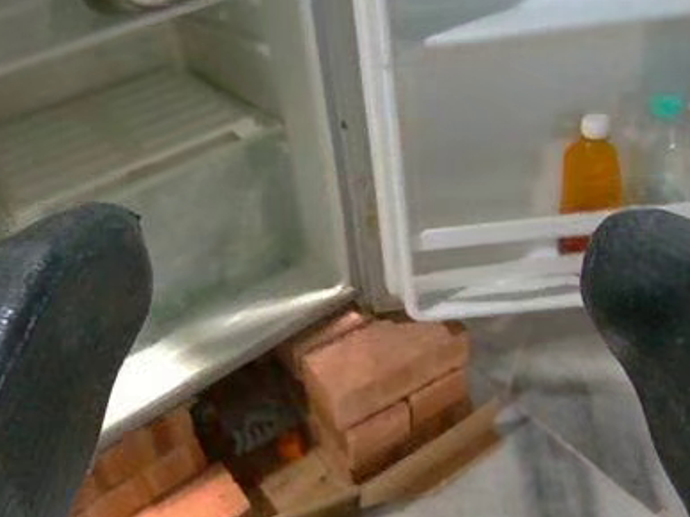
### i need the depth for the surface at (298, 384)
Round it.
105 centimeters

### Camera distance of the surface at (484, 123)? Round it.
77 centimeters

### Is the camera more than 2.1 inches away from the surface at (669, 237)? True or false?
true

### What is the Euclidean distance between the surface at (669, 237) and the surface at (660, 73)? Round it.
74 centimeters

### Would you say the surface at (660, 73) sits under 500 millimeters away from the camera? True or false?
false

